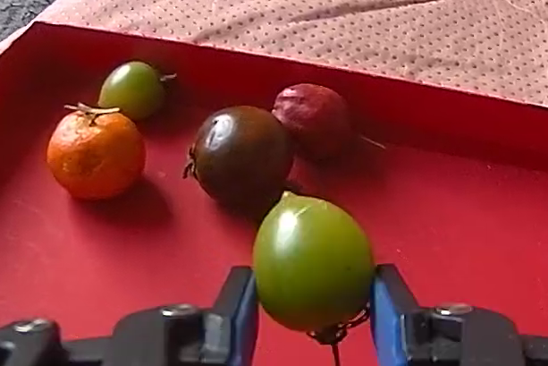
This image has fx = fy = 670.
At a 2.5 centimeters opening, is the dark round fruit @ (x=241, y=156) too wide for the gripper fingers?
Yes.

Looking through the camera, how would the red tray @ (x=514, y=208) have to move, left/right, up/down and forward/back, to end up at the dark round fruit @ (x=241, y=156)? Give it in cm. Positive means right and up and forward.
(-11.5, 2.5, -2.5)

